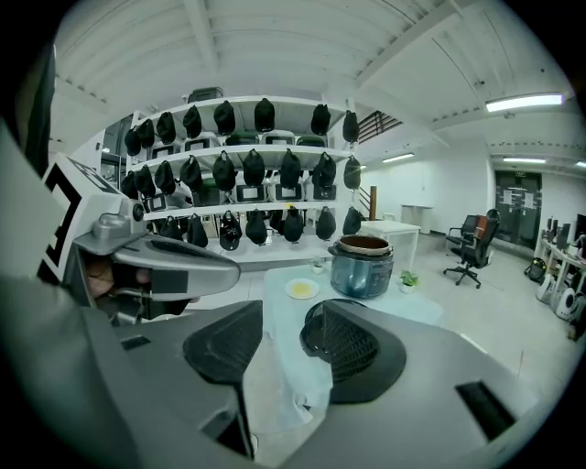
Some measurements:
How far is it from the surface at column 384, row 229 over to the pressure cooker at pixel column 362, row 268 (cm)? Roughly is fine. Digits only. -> 120
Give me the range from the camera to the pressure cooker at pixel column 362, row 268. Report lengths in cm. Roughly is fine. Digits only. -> 45
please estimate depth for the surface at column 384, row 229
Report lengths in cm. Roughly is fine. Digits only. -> 135
